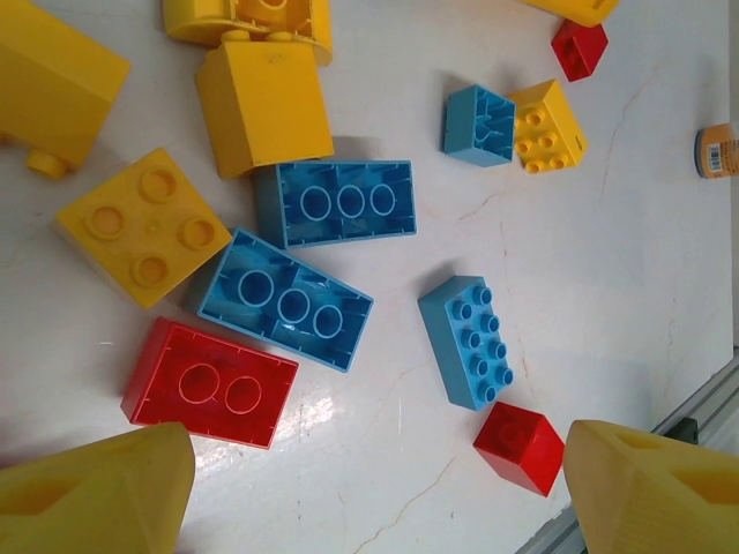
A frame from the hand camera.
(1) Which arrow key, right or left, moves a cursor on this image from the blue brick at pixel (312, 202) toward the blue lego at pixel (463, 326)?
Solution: right
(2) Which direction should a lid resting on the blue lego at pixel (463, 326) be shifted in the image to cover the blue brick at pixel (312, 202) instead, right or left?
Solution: left
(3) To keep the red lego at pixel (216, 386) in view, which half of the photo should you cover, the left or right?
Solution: right
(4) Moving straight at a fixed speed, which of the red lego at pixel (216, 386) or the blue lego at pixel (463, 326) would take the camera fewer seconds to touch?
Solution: the red lego
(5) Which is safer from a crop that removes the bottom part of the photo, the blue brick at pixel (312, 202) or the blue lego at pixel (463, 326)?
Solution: the blue brick
